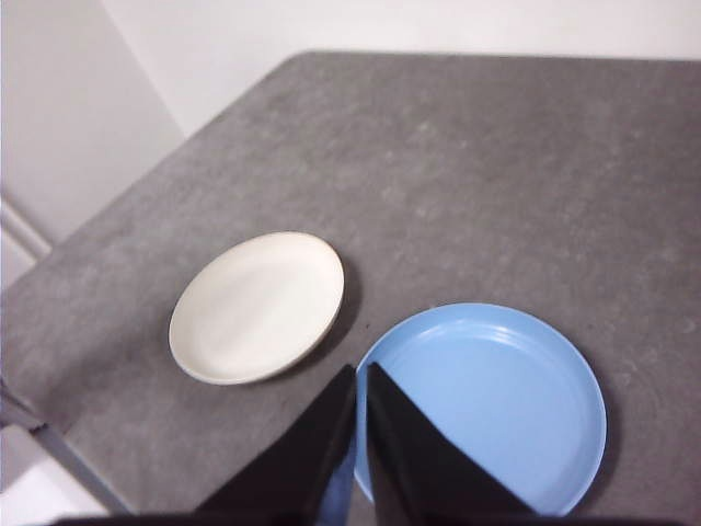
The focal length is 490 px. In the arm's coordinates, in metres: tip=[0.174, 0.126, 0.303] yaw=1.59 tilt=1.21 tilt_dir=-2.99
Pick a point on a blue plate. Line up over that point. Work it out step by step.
Blue plate: at (487, 406)
Where the gripper would land: below the picture
Offset right in the picture ≈ 0.019 m
Offset up in the picture ≈ 0.144 m
Picture right, in the arm's axes = (cos(yaw), sin(yaw)) = (cos(1.59), sin(1.59)) = (-0.019, 1.000)
Picture up, in the arm's axes = (-sin(yaw), cos(yaw)) = (-1.000, -0.019)
Move = offset right × picture right + offset up × picture up = 0.019 × (-0.019, 1.000) + 0.144 × (-1.000, -0.019) = (-0.144, 0.016) m
Target = tip + move = (0.174, 0.126) + (-0.144, 0.016) = (0.030, 0.142) m
Length of the move = √((-0.144)² + 0.016²) = 0.145 m
Lined up to begin with (within 0.02 m)? 0.145 ≥ 0.02, so no
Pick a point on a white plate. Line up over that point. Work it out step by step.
White plate: at (256, 308)
Where the gripper would land: below the picture
Offset right in the picture ≈ -0.208 m
Offset up in the picture ≈ 0.296 m
Picture right, in the arm's axes = (cos(yaw), sin(yaw)) = (cos(1.59), sin(1.59)) = (-0.019, 1.000)
Picture up, in the arm's axes = (-sin(yaw), cos(yaw)) = (-1.000, -0.019)
Move = offset right × picture right + offset up × picture up = -0.208 × (-0.019, 1.000) + 0.296 × (-1.000, -0.019) = (-0.292, -0.214) m
Target = tip + move = (0.174, 0.126) + (-0.292, -0.214) = (-0.118, -0.088) m
Length of the move = √((-0.292)² + (-0.214)²) = 0.362 m
Lined up to begin with (within 0.02 m)? 0.362 ≥ 0.02, so no
